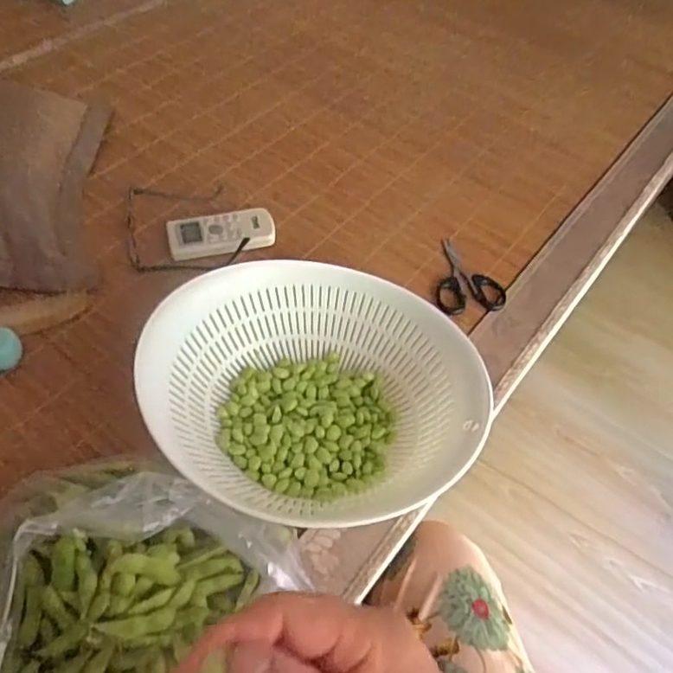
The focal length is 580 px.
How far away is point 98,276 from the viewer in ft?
2.166

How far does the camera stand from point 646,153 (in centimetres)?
85.5

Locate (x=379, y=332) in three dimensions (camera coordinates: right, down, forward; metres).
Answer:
(0.042, -0.004, 0.569)

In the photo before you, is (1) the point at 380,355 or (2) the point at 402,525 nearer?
(2) the point at 402,525

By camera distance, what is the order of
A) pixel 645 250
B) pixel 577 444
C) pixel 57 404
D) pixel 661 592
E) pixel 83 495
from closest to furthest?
pixel 83 495 < pixel 57 404 < pixel 661 592 < pixel 577 444 < pixel 645 250

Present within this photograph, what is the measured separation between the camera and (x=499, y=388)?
1.935 feet

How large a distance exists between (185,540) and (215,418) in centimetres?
11.9

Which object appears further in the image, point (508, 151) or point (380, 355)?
point (508, 151)

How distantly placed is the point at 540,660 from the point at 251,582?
25.27 inches

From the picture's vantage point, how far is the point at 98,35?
1.047 meters

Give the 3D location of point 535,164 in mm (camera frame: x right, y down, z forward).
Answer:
(281, -243, 828)

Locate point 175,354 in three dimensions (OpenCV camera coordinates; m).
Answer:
(-0.141, 0.015, 0.510)

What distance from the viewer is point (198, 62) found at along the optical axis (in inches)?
38.77

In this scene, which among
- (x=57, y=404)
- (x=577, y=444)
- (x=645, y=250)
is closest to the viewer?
(x=57, y=404)

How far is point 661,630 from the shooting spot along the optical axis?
0.911 m

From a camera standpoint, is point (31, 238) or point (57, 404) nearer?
point (57, 404)

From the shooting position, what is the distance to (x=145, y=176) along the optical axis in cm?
77.7

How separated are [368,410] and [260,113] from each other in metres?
0.543

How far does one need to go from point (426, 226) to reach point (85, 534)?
522 mm

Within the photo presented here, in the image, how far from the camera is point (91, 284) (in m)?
0.652

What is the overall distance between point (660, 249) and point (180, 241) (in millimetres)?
1188

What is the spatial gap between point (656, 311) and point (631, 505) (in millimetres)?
509

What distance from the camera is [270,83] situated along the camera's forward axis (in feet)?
3.072
